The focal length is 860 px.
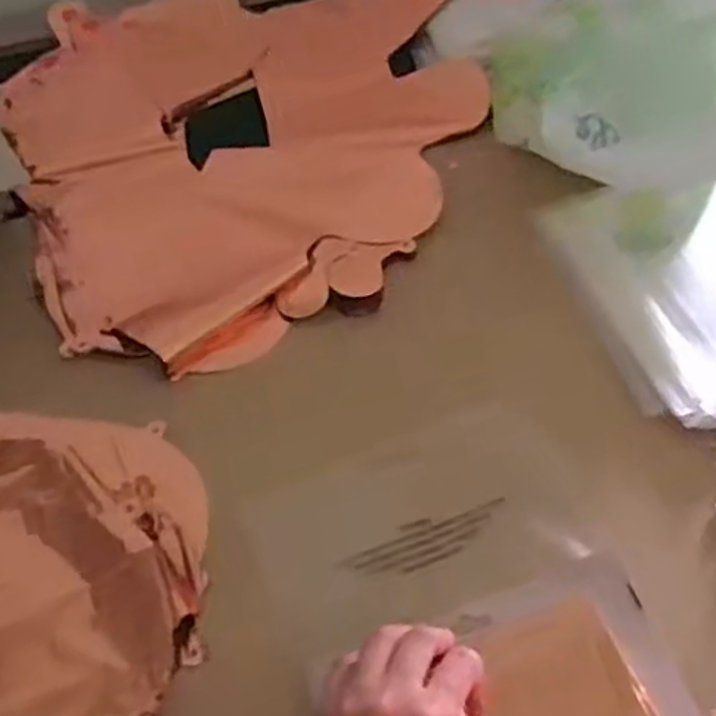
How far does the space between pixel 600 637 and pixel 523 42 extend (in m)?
0.443

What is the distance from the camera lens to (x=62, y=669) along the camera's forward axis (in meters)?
0.478

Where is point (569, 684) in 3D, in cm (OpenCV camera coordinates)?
(11.4, 17.6, 45.8)

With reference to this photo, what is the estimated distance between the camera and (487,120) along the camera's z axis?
2.366ft

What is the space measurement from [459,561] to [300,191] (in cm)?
32.5

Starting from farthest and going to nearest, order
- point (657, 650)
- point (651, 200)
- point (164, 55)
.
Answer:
point (164, 55), point (651, 200), point (657, 650)

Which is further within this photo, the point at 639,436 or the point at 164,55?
the point at 164,55

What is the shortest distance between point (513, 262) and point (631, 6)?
209 mm

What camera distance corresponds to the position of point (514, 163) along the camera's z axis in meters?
0.686

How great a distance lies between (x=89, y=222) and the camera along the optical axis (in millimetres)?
690

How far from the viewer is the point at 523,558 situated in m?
0.505

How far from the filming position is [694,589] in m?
0.488

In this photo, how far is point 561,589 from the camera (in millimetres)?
490

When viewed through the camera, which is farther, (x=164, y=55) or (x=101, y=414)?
(x=164, y=55)

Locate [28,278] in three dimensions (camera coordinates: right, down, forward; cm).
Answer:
(-24.8, -6.0, 65.4)

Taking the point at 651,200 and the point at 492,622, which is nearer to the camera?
the point at 492,622

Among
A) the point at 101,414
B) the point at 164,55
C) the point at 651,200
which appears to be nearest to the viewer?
the point at 101,414

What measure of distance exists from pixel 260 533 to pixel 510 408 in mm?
178

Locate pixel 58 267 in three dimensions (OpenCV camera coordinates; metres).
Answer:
(-0.228, -0.068, 0.661)

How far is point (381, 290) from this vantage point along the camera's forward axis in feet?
1.996

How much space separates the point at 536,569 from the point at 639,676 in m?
0.080

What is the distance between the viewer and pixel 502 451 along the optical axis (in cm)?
54.1

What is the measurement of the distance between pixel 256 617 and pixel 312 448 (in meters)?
0.114
